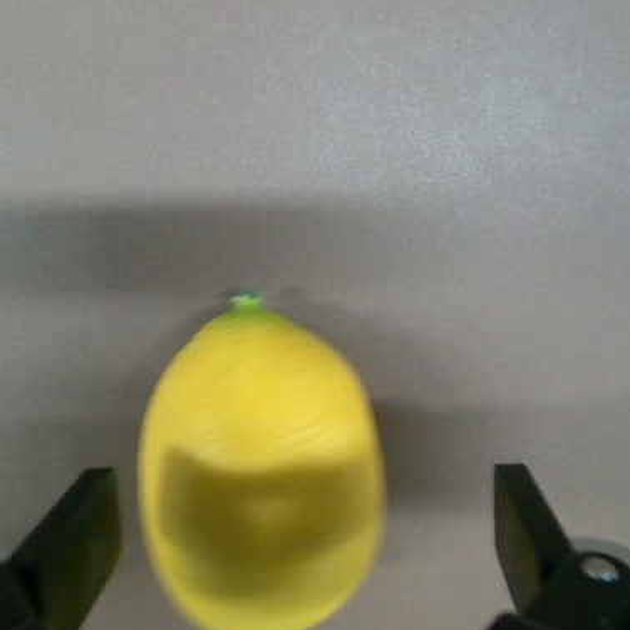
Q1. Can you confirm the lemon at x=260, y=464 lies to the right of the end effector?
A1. no

